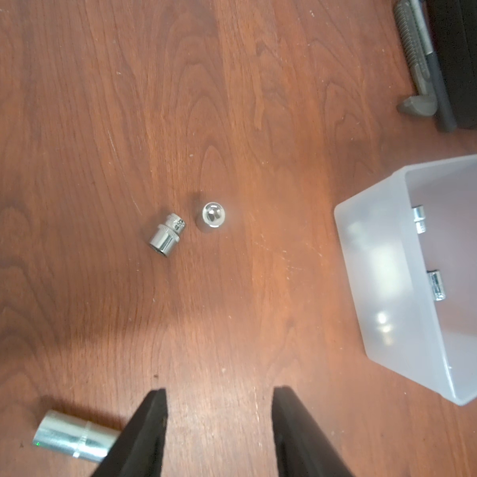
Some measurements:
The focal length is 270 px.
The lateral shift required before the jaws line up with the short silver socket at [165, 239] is 37 mm to the left.
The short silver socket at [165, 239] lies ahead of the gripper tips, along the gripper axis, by 96 mm.
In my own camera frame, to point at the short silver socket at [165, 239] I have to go up.
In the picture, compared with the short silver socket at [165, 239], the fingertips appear lower.
